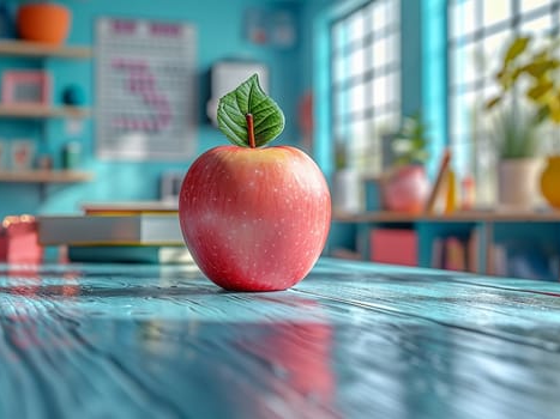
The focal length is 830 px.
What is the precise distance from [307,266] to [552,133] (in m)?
3.29

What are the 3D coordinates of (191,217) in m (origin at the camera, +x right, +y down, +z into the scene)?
(-0.08, 0.01, 0.79)

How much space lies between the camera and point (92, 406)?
31 cm

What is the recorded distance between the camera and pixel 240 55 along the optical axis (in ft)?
19.8

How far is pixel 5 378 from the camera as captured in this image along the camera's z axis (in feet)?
1.19

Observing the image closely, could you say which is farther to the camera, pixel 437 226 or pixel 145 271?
pixel 437 226

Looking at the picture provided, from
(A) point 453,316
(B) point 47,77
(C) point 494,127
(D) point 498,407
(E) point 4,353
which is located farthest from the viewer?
(B) point 47,77

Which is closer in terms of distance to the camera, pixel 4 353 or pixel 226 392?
pixel 226 392

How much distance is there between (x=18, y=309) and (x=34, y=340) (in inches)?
6.5

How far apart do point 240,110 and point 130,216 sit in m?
0.46

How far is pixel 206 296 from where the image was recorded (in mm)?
747

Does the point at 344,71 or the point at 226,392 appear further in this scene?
the point at 344,71

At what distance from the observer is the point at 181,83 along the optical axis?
5.92m

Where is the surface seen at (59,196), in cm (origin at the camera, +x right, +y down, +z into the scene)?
(-148, -8, 557)

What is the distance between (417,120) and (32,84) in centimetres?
259

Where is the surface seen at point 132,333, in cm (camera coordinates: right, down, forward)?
(-9, 8, 51)

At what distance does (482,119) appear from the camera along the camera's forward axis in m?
4.38

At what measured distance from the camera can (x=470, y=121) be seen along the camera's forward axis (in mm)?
4480

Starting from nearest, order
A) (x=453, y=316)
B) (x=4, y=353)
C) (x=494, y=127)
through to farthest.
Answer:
(x=4, y=353)
(x=453, y=316)
(x=494, y=127)

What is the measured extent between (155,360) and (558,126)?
3547 mm

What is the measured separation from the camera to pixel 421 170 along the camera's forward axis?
427 centimetres

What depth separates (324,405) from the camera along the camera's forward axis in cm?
32

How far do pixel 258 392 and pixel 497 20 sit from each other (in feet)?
13.8
